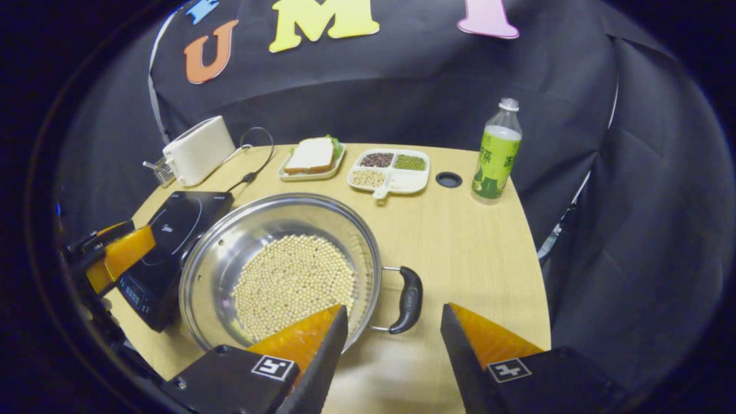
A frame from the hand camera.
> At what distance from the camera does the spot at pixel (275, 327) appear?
Roughly 23.8 cm.
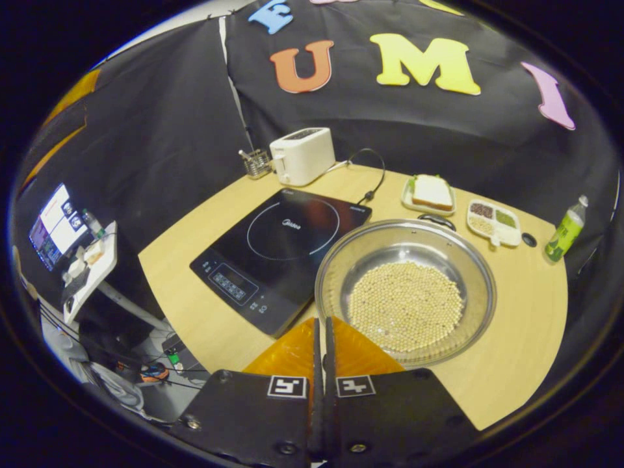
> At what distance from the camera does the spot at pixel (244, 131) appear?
Roughly 94.8 cm.
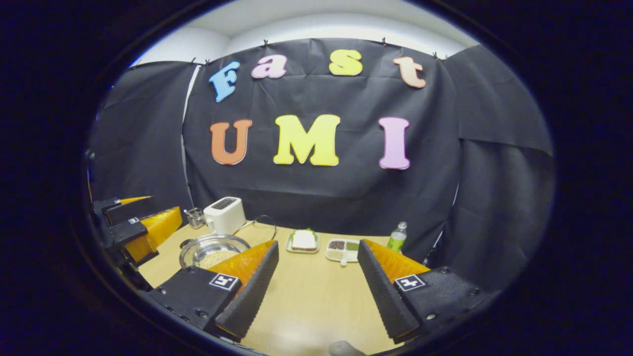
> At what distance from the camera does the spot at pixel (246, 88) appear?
Roughly 75.9 cm.
